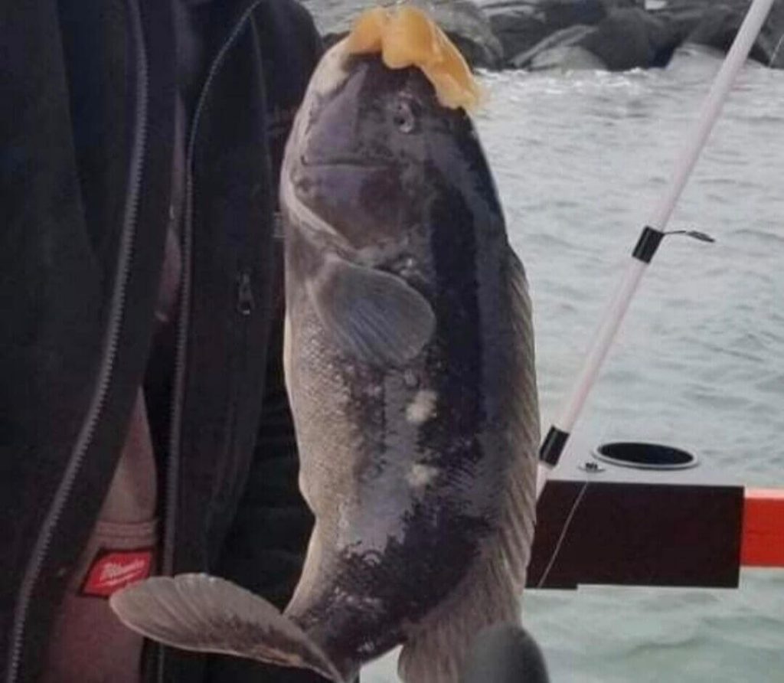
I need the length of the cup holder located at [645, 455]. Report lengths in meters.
0.09
